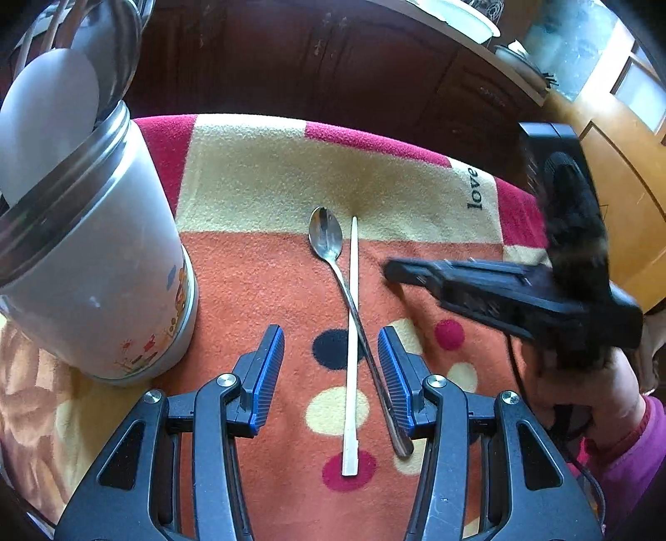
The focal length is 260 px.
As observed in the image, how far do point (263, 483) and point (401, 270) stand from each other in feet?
0.544

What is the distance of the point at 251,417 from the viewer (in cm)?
6.8

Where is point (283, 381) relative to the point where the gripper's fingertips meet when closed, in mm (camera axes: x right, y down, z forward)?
(-27, 30, 11)

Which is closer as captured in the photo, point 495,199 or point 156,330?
point 156,330

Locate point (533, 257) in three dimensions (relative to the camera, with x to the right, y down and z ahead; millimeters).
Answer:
(295, -22, 286)

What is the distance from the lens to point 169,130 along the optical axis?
6.15 inches

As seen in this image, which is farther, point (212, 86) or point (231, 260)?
point (212, 86)

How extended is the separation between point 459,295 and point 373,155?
6.27 inches

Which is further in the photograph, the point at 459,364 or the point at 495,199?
the point at 495,199

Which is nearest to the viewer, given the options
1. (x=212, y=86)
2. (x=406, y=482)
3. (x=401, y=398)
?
(x=401, y=398)

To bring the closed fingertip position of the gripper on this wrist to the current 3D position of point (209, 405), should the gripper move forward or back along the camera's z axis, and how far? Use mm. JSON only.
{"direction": "back", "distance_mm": 65}

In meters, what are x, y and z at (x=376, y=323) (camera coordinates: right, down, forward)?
(0.033, 0.036, 0.180)

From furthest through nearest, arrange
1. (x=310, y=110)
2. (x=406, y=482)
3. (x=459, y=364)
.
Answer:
1. (x=310, y=110)
2. (x=459, y=364)
3. (x=406, y=482)

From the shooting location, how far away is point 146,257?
7.6 centimetres

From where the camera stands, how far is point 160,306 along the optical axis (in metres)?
0.093

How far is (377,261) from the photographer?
0.685 ft

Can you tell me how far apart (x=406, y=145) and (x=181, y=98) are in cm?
83.2

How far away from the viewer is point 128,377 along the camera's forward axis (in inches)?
3.73

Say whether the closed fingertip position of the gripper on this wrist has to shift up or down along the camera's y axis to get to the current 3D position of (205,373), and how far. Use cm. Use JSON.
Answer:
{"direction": "down", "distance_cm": 2.4}

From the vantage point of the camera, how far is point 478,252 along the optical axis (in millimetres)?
248

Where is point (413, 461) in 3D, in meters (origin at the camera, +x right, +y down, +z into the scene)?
(0.056, 0.127, 0.132)

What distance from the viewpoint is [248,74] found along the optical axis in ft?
1.977

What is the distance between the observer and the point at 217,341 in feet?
0.465

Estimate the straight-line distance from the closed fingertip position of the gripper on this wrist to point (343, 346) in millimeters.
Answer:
37

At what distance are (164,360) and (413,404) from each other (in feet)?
0.399

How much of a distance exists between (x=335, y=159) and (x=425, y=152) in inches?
4.06

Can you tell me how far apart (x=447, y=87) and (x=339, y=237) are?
0.888 metres
